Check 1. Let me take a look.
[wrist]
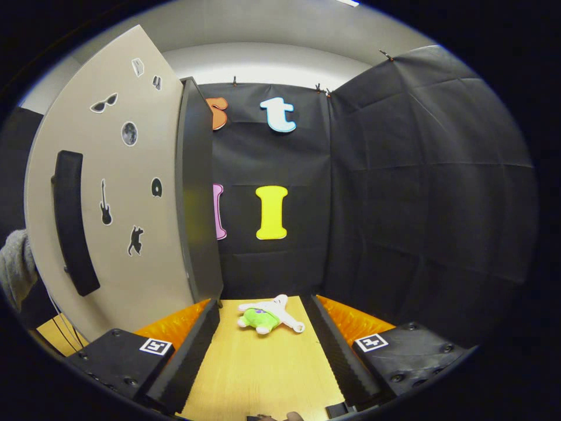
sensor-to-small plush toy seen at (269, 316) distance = 0.49 m
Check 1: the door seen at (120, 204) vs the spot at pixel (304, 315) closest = the door seen at (120, 204)
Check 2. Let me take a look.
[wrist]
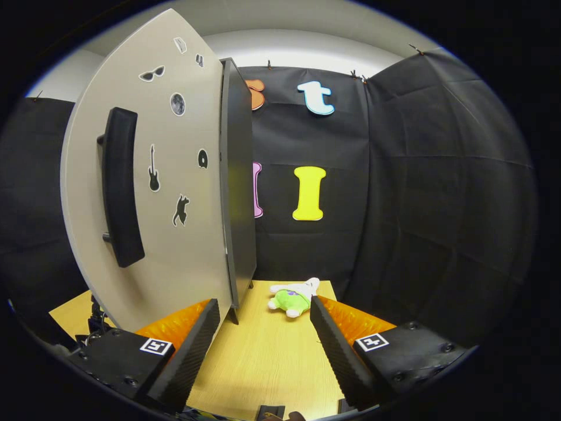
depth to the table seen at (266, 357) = 0.33 m
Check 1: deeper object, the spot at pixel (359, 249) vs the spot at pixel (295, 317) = the spot at pixel (359, 249)
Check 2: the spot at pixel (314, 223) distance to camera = 0.85 m
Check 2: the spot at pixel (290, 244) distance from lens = 0.87 m
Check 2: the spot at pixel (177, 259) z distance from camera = 0.20 m
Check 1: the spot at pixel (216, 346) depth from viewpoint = 0.39 m
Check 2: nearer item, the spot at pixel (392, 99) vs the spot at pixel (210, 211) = the spot at pixel (210, 211)
